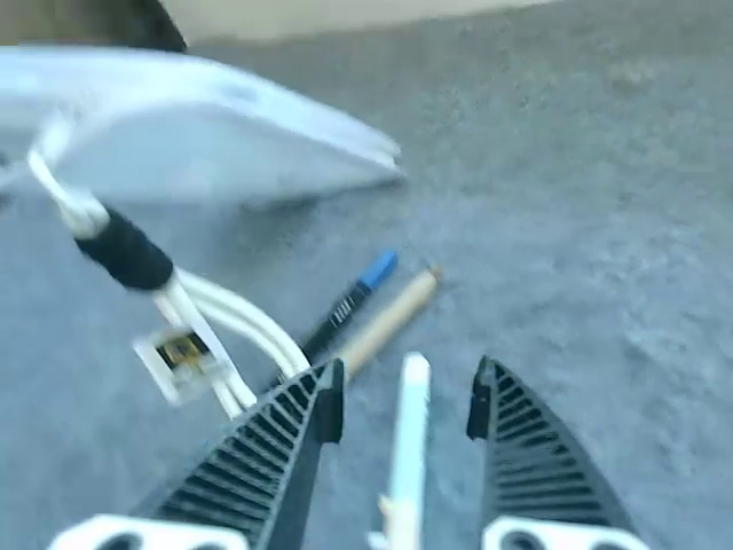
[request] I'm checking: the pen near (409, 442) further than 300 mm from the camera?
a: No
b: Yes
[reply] a
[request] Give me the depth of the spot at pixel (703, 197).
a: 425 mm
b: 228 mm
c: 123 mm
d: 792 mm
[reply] b
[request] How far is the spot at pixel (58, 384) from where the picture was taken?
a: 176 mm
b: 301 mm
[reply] b
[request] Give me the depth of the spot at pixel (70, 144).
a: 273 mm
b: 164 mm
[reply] b
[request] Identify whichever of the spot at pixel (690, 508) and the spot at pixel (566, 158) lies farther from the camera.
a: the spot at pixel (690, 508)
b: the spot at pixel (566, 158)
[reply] b
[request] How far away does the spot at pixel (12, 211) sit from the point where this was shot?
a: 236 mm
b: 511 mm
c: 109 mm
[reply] b
